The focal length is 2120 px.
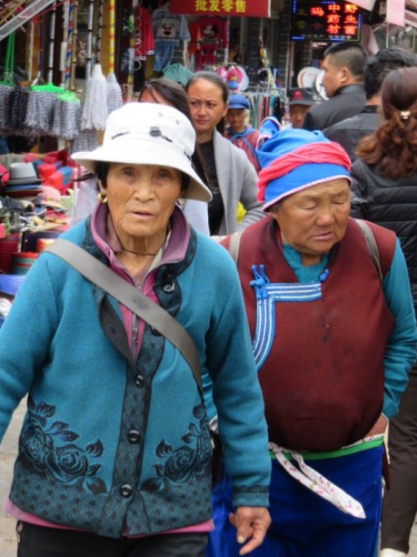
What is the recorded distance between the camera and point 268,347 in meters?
5.91

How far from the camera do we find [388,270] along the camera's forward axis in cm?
614

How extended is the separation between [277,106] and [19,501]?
85.3 ft

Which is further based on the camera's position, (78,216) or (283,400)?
(78,216)

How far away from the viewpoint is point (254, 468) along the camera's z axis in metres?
5.21

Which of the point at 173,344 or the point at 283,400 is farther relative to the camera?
the point at 283,400

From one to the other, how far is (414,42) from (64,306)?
51.4 meters

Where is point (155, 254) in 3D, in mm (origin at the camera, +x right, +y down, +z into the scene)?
(-126, -58, 5070)

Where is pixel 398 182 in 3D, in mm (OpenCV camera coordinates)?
(716, -361, 7997)

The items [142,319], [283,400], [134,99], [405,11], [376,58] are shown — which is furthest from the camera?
[405,11]

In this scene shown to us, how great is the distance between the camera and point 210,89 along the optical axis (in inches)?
402

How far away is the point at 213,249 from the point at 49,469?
73cm

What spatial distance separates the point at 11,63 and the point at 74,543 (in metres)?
12.5

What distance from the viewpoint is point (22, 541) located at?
5005 mm

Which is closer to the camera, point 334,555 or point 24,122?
point 334,555

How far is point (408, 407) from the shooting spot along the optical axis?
8.61 metres

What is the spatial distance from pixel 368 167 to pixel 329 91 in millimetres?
4539

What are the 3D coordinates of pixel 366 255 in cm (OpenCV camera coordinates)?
(45, -7, 610)

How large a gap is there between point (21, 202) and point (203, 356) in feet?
36.0

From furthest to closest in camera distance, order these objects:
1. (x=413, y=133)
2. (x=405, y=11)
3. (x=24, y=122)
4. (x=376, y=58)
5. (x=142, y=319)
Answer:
(x=405, y=11)
(x=24, y=122)
(x=376, y=58)
(x=413, y=133)
(x=142, y=319)

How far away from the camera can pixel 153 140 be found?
496 centimetres

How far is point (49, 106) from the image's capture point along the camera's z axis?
16744 mm

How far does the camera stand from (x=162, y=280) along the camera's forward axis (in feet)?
16.4
